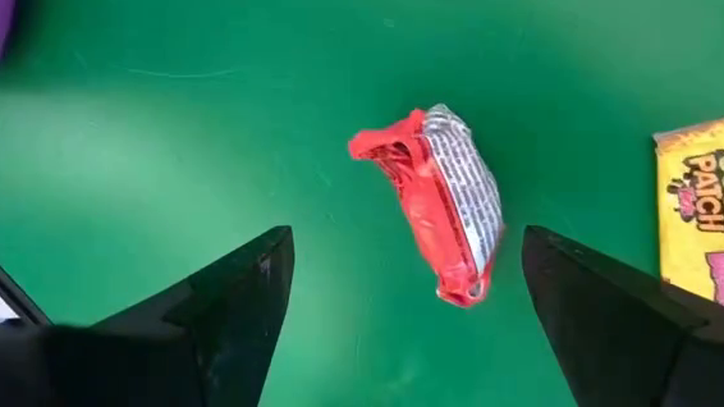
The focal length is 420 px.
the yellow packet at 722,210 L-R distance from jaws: 8.8 cm to the right
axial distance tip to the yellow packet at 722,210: 0.9 cm
